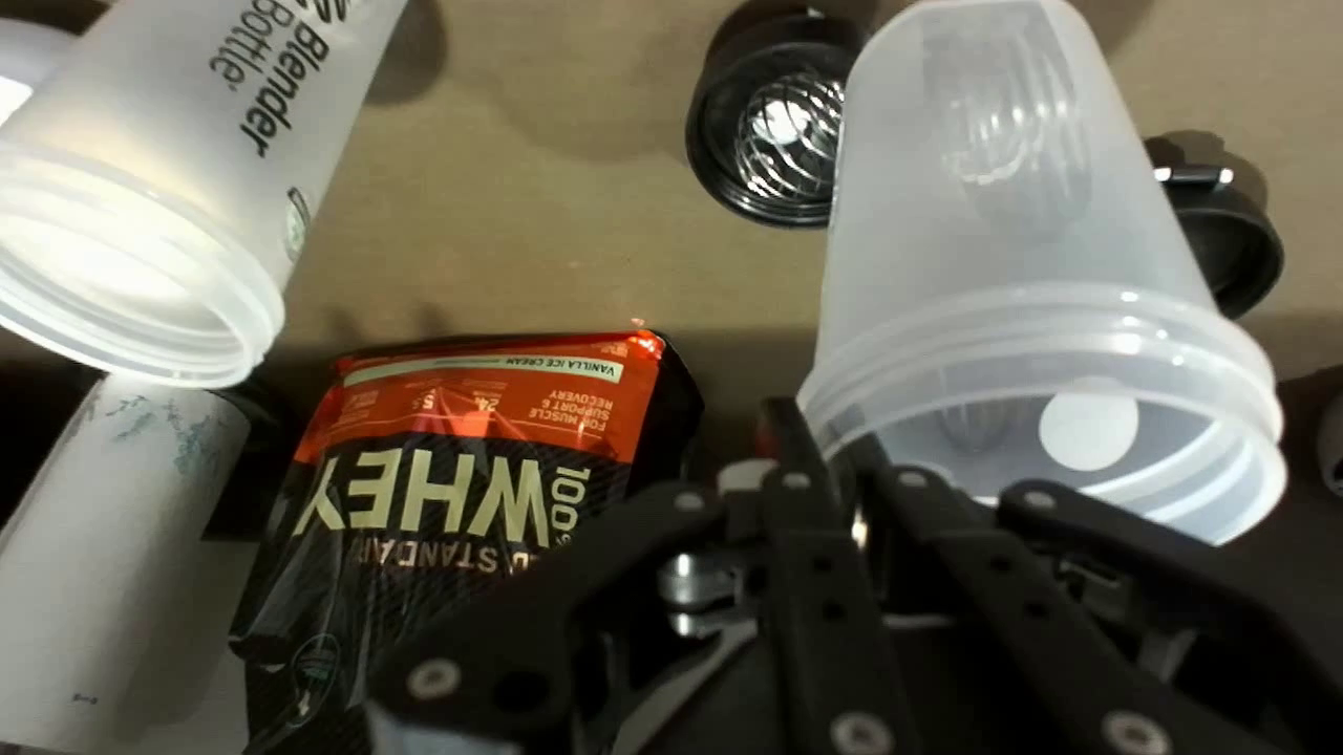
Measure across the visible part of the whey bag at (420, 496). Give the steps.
Real size ≈ 32.2 cm
Endpoints: (241, 657), (601, 334)
Apparent size = sqrt((601 - 241)^2 + (657 - 334)^2) = 484 px
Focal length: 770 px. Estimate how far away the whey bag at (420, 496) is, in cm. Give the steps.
Depth = focal length * real size / apparent size = 770 * 32.2 / 484 = 51.2 cm
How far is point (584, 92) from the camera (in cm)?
36.8
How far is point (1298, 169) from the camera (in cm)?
34.9
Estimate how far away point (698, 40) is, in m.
0.335
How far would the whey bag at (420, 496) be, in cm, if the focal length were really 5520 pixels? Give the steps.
Depth = focal length * real size / apparent size = 5520 * 32.2 / 484 = 367.2 cm
